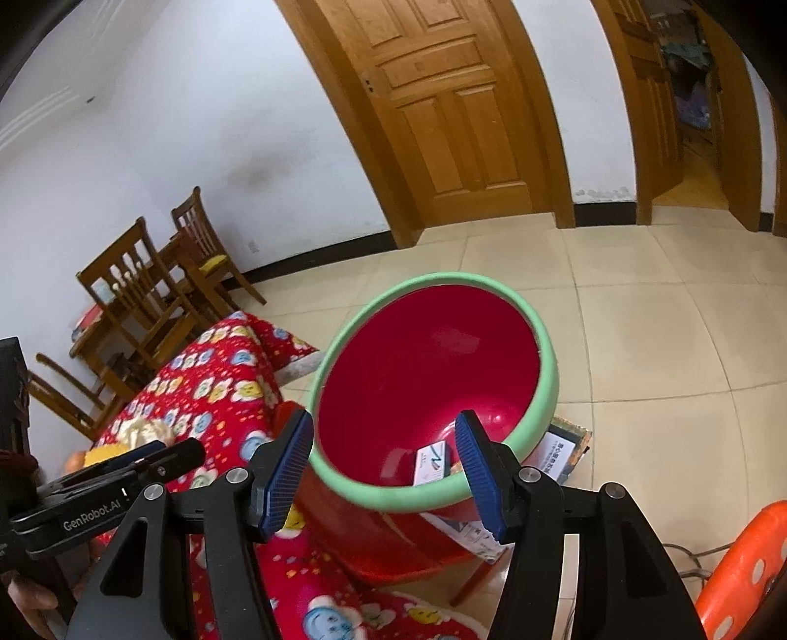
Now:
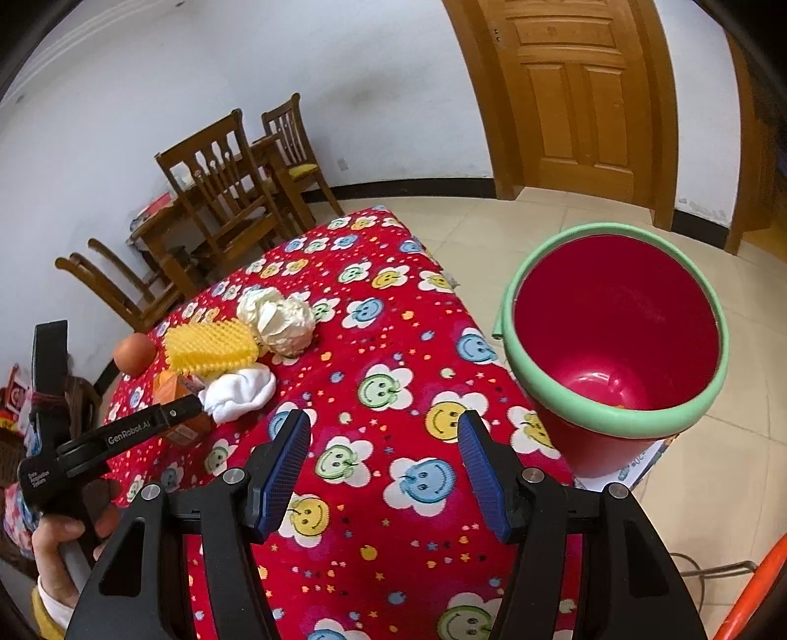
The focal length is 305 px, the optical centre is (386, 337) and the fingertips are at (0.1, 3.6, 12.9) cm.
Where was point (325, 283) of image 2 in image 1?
[187, 400]
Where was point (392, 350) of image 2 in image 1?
[208, 456]
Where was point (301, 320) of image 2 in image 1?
[157, 439]
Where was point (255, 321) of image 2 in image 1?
[129, 444]
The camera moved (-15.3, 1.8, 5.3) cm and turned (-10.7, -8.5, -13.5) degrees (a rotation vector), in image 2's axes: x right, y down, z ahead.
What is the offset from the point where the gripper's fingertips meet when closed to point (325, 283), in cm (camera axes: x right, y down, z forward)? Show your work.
In image 1: (187, 400)
Lens distortion: too large to triangulate
Estimated depth ~ 32.6 cm
Right of the camera ~ -6.7 cm
Down from the camera ~ -5.8 cm
Offset = (right, down, depth) - fingertips = (-6.7, -5.8, 32.6) - (0.1, 3.6, 12.9) = (-6.8, -9.4, 19.7) cm
Is that point where the fingertips would close? no
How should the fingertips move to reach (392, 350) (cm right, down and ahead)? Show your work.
In image 1: (208, 456)
Lens distortion: too large to triangulate
Estimated depth ~ 22.4 cm
Right of the camera = (x - centre x) * depth / focal length = (392 - 386) * 22.4 / 305 = 0.4 cm
Down from the camera = (y - centre y) * depth / focal length = (350 - 337) * 22.4 / 305 = 1.0 cm
Offset = (right, down, depth) - fingertips = (0.4, 1.0, 22.4) - (0.1, 3.6, 12.9) = (0.3, -2.6, 9.5) cm
Is that point where the fingertips would close? no
